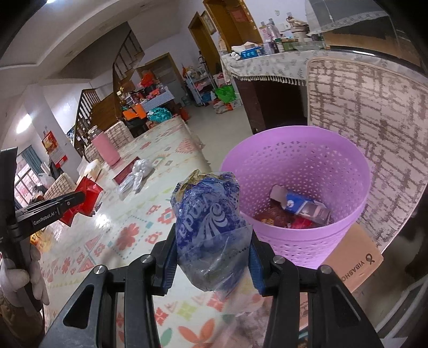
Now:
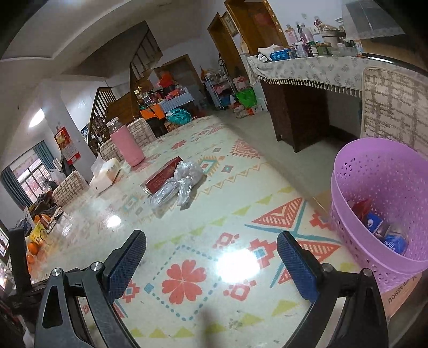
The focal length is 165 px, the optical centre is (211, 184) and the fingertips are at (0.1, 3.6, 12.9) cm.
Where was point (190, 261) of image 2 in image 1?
[133, 224]
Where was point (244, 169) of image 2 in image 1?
[178, 162]
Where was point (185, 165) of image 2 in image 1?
[139, 162]
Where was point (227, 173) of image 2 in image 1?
[167, 166]
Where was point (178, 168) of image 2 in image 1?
[135, 165]
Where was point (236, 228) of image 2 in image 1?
[161, 201]
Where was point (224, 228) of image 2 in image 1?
[154, 202]
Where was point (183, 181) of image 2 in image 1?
[137, 174]
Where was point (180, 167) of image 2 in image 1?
[136, 164]
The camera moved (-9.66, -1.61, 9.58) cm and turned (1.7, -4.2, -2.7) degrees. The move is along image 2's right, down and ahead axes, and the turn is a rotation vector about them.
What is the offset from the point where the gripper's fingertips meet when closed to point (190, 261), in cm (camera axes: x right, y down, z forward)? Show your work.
In image 1: (133, 224)
Lens distortion: too large to triangulate
Depth ~ 17.0 cm
Right of the camera ~ -2.3 cm
Down from the camera ~ 8.6 cm
From the fingertips = (right, down, depth) - fingertips = (-2.3, 8.6, 17.0) - (0.1, 3.6, 12.9) = (-2.4, 5.0, 4.1) cm
Would the fingertips close on that exact spot? no
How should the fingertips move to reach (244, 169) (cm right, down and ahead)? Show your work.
In image 1: (178, 162)
Lens distortion: small
With the camera's turn undone = (178, 162) rotated by (-1.7, 4.2, 2.7) degrees = (191, 166)
Parallax in x = 191 - 244 = -53 px
Pixels from centre = 191 - 211 = -20 px
Depth = (focal length * move right - pixels from centre * move ahead) / parallax = (165 * (-9.66) - (-20) * 9.58) / (-53) = (-1593.9 - (-191.6)) / (-53) = -1402.3 / (-53) = 26.5 cm
Right of the camera ~ 5.4 cm
Down from the camera ~ -2.5 cm
From the fingertips = (right, down, depth) - fingertips = (5.4, -2.5, 26.5) - (0.1, 3.6, 12.9) = (5.3, -6.1, 13.6) cm
Would the fingertips close on that exact spot? no
